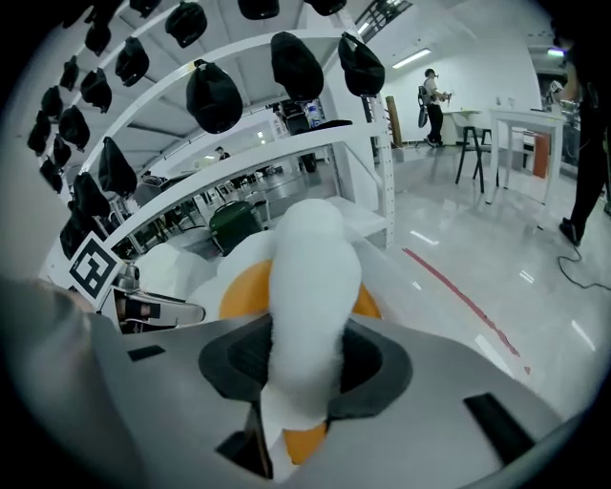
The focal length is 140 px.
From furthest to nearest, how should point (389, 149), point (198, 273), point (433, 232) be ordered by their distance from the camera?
point (433, 232) > point (389, 149) > point (198, 273)

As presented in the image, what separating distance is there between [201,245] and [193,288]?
0.567 m

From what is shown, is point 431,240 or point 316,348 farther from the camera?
point 431,240

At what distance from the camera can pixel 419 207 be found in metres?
0.970

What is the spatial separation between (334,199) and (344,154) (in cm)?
34.0

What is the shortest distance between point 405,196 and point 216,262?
1.643m

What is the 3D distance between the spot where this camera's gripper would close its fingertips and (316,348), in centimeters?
3.5

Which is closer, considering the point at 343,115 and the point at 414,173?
the point at 343,115

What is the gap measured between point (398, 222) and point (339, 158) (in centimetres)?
62.1

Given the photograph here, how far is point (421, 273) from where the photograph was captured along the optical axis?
0.532 metres

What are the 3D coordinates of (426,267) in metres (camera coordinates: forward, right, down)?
(0.547, 0.553, 0.127)

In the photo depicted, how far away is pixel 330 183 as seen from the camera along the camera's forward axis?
3.691 ft

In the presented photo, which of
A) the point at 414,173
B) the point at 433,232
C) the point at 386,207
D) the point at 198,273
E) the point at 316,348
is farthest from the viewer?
the point at 414,173

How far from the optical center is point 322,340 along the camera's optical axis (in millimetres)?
79

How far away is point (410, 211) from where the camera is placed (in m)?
0.959

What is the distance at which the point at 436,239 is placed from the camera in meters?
0.662

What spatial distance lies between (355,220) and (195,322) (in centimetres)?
73.4

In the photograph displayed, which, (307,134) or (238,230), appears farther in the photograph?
(238,230)

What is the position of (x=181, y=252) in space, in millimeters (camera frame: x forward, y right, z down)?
(467, -491, 49)

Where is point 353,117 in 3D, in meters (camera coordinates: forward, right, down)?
(0.761, 0.315, -0.809)

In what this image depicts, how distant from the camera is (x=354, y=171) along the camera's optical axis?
944 mm

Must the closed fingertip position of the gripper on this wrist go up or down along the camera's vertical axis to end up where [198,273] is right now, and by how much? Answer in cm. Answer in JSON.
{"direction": "down", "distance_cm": 4.9}

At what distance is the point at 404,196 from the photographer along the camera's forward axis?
1.187 metres

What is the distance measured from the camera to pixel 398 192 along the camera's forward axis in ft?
4.194

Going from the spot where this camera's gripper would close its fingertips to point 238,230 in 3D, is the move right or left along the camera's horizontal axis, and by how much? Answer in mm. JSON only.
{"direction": "left", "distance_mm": 389}

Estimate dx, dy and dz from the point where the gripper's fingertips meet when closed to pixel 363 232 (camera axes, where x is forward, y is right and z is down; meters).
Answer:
(0.541, 0.274, -0.089)

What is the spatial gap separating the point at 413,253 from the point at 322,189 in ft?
2.647
